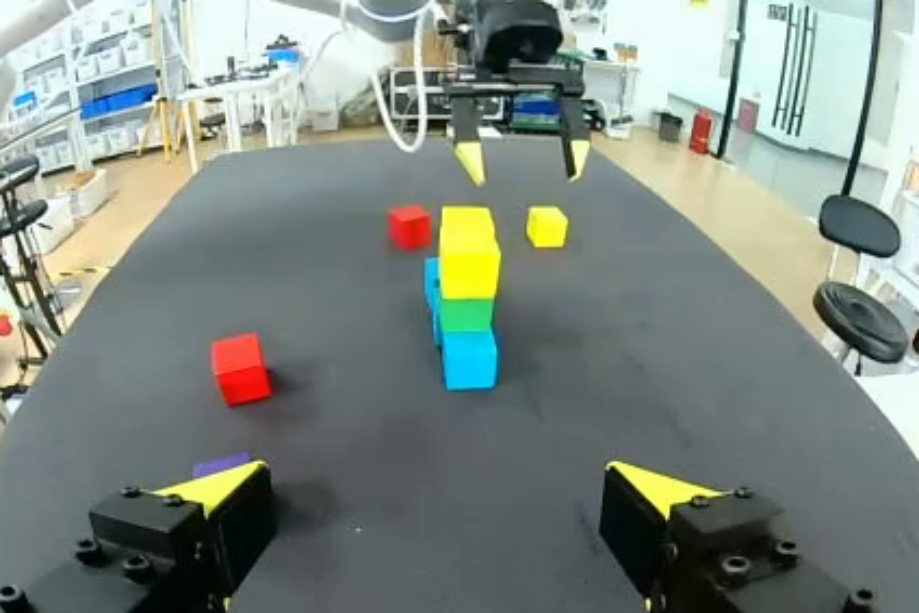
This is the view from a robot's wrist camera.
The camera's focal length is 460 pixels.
Seen from the camera, the offset of the blue cube near 471,351 from the red cube near 239,369 is 5 inches to the right, 0 inches up and 1 inch forward.
If the yellow cube near 471,258 were picked up and set down at the red cube near 239,369, it would have traveled across the image to the left.
Toward the yellow cube near 471,258, the red cube near 239,369 must move in the image in this vertical direction: up.
